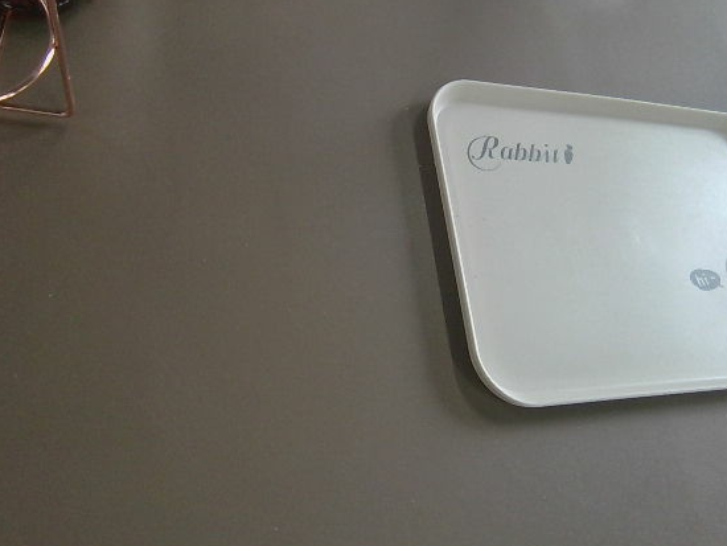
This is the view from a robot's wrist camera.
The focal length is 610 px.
Query: Estimate the distance that separates the spot at pixel (467, 139) and the spot at pixel (257, 284). Measure in centimetres.
Result: 17.9 centimetres
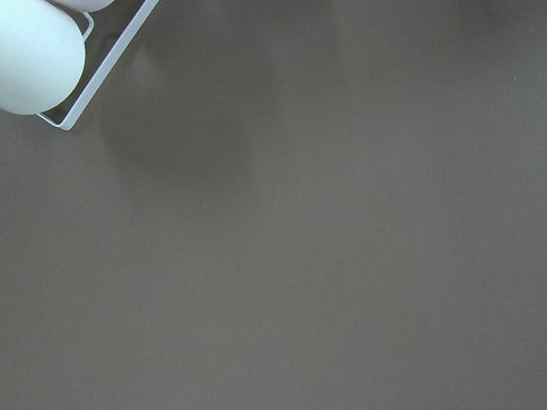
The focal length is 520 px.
Query: Estimate the distance that separates the spot at pixel (56, 17) and the spot at pixel (388, 282). Measure in centimetres.
Result: 28.9 centimetres
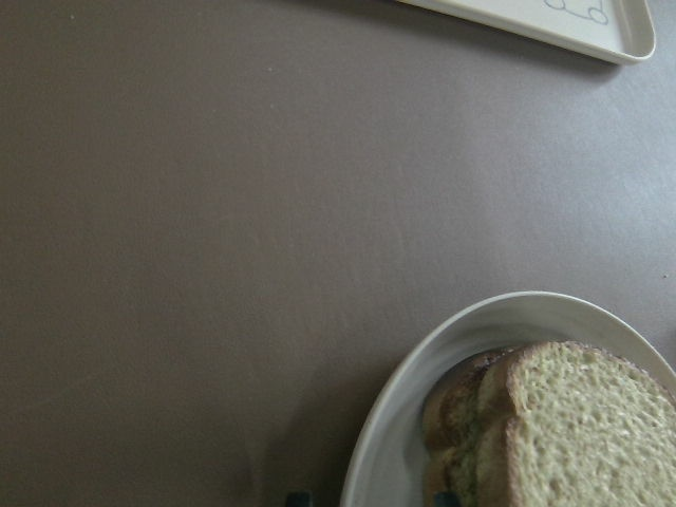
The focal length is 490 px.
Query: Estimate the distance that separates the spot at pixel (221, 370) and the spot at pixel (141, 114). Measure in centimetres.
Result: 10.2 centimetres
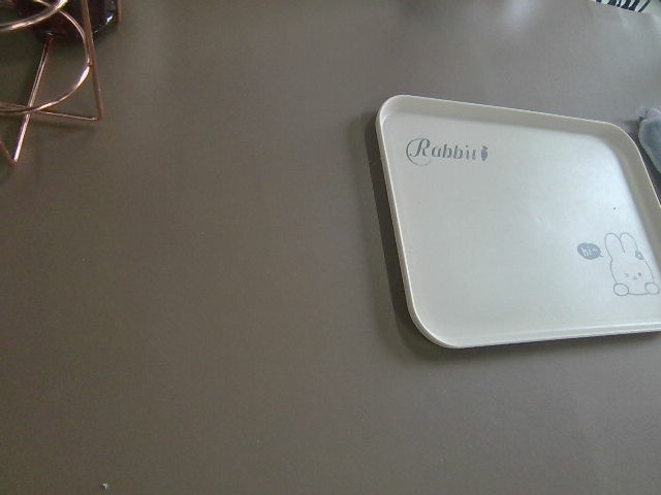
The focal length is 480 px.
Query: Estimate the distance that separates the spot at pixel (79, 406) and the spot at pixel (372, 462). Measure in centimetres.
Result: 17.9 centimetres
